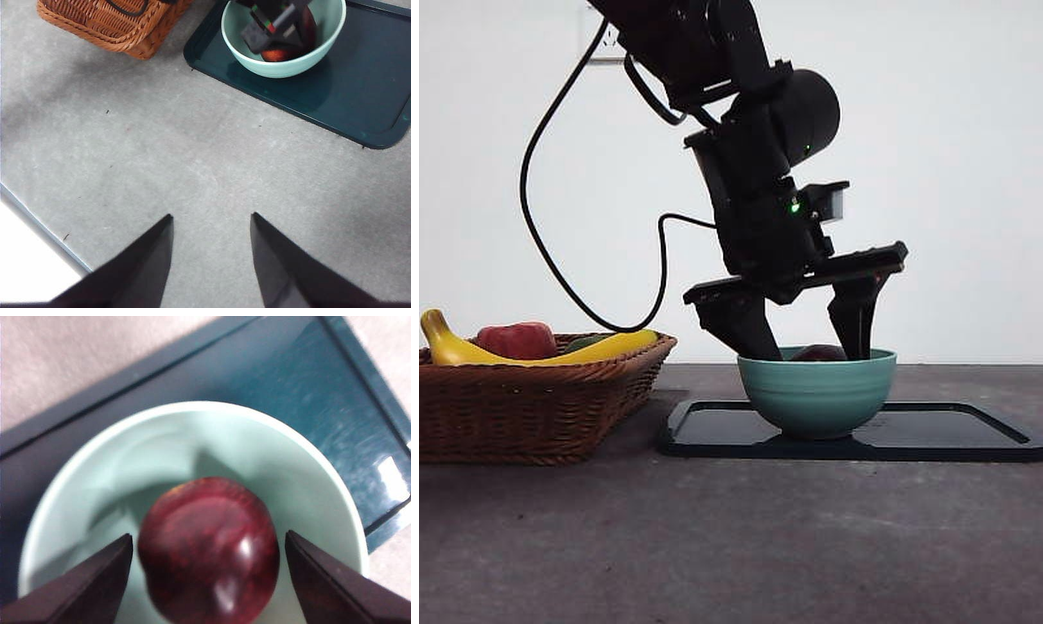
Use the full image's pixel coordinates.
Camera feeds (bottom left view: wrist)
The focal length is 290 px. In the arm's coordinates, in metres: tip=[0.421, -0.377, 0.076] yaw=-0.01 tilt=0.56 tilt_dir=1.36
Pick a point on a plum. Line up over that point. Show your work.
Plum: at (209, 549)
Spot straight below the gripper: (212, 540)
Gap right in the image ≈ -0.004 m
Gap up in the image ≈ -0.002 m
Image right, in the arm's axes = (cos(yaw), sin(yaw)) = (cos(-0.01), sin(-0.01)) = (1.000, -0.010)
Image up, in the arm's axes = (-sin(yaw), cos(yaw)) = (0.010, 1.000)
Move = gap right × image right + gap up × image up = -0.004 × (1.000, -0.010) + (-0.002) × (0.010, 1.000) = (-0.004, -0.002) m
New position = tip + move = (0.421, -0.377) + (-0.004, -0.002) = (0.417, -0.379) m
Distance to move = √((-0.004)² + (-0.002)²) = 0.004 m
Lined up to begin with (within 0.02 m)? 0.004 < 0.02, so yes
